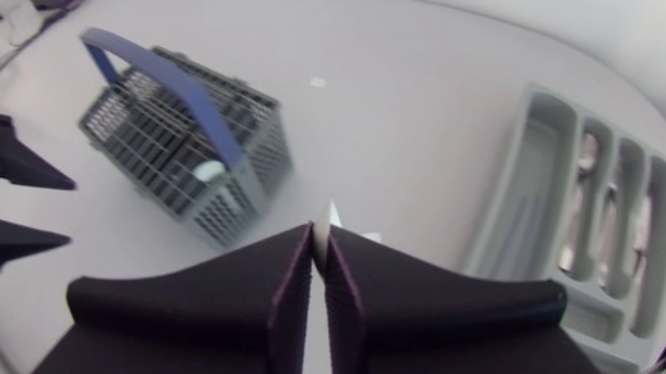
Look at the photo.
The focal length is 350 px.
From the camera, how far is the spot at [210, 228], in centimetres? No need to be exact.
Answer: I'd say 31 centimetres.
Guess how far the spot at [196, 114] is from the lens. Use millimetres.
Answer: I'd estimate 230 millimetres.
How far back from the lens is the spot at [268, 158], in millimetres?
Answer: Somewhere near 353 millimetres.
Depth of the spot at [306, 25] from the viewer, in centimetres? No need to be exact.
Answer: Estimated at 55 centimetres.
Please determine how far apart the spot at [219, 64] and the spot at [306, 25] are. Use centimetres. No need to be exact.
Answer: My estimate is 16 centimetres.
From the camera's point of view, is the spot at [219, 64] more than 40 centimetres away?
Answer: yes
